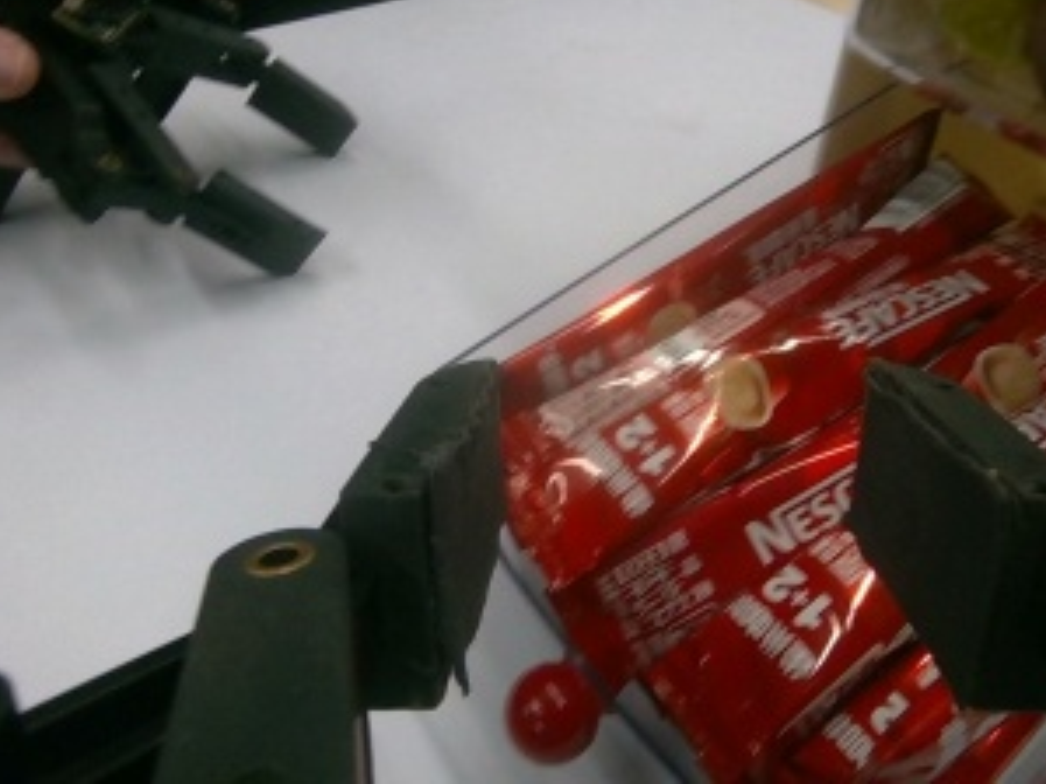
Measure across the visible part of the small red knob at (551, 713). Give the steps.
Physical size ≈ 1.6 cm
Edges: (513, 733), (597, 691)
Size in pixels = √((597 − 513)² + (733 − 691)²) = 94 px
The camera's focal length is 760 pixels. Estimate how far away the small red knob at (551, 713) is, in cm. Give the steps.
Depth = focal length × physical size ÷ size in pixels = 760 × 1.6 ÷ 94 = 12.9 cm
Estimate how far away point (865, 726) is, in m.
0.11
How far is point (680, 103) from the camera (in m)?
0.38
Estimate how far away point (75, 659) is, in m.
0.17
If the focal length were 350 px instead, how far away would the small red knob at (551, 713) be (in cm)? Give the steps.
Depth = focal length × physical size ÷ size in pixels = 350 × 1.6 ÷ 94 = 6.0 cm
